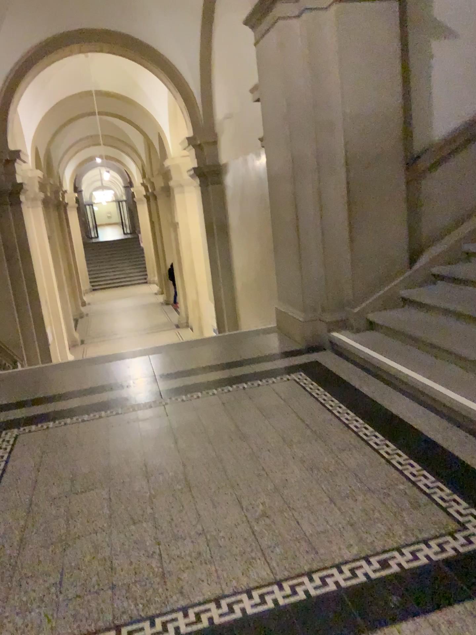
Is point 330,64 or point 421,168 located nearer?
point 330,64

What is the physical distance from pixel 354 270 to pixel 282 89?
167 cm

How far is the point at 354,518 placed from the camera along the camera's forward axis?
2303 mm

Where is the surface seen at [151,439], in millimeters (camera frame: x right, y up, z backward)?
(-543, -814, -3340)

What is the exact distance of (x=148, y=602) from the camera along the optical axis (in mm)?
1937

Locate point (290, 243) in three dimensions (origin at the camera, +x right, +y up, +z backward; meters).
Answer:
(0.49, 0.63, -4.89)

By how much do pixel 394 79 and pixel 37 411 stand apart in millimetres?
3884

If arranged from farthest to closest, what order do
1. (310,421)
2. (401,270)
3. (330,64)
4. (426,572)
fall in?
(401,270) → (330,64) → (310,421) → (426,572)

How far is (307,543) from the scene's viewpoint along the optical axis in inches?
85.6

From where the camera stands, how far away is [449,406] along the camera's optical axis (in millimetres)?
3160

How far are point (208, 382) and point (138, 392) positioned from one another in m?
0.57

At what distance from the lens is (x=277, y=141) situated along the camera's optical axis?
15.6 feet

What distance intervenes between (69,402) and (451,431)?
111 inches

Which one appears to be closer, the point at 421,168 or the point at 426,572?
the point at 426,572

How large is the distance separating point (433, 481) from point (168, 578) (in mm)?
1311

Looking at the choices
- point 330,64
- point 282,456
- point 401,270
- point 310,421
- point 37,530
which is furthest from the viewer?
point 401,270

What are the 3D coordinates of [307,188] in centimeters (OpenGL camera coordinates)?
(61, 105, -454)

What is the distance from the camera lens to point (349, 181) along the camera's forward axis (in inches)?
173

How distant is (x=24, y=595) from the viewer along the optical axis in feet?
6.72

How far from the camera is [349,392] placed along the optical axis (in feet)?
12.3

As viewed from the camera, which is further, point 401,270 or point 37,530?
point 401,270

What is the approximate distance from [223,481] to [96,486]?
2.24ft

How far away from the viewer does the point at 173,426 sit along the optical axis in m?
3.50
